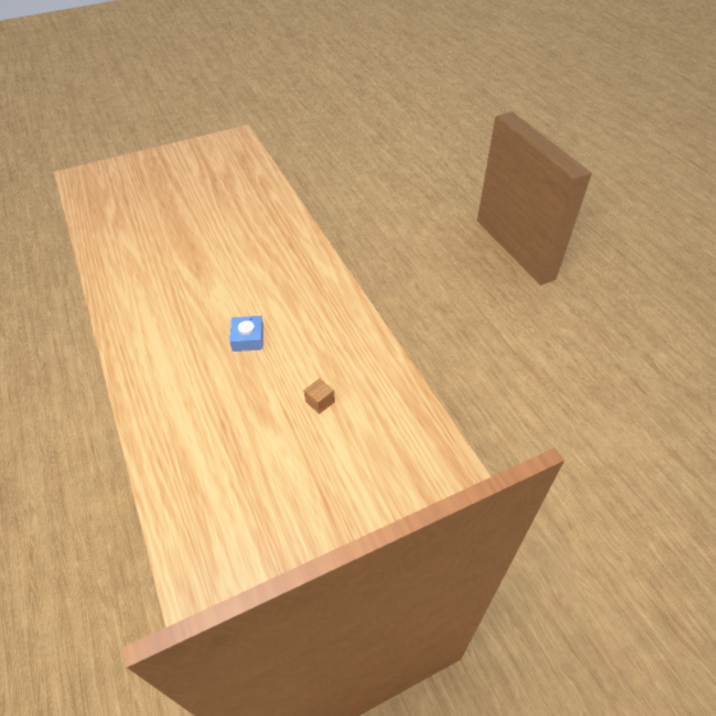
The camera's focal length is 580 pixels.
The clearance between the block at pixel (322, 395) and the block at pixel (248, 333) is 0.145 meters.
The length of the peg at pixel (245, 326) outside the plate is 0.008 meters.
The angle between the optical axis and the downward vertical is 40 deg.
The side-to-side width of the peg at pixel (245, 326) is 0.028 meters.
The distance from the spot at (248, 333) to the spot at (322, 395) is 0.201 meters.
